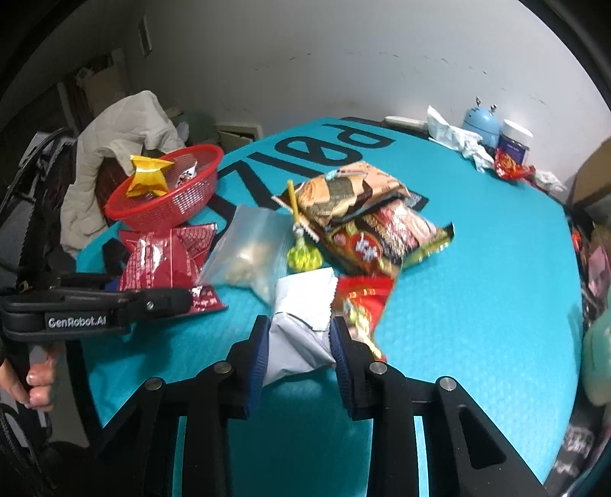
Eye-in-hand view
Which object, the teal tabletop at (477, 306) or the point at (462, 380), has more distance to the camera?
teal tabletop at (477, 306)
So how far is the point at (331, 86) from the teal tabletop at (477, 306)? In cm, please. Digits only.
65.4
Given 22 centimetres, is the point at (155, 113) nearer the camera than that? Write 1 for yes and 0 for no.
0
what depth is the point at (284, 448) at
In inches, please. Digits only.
4.2
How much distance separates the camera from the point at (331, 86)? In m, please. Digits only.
0.527
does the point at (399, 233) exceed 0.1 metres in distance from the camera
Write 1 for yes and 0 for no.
1
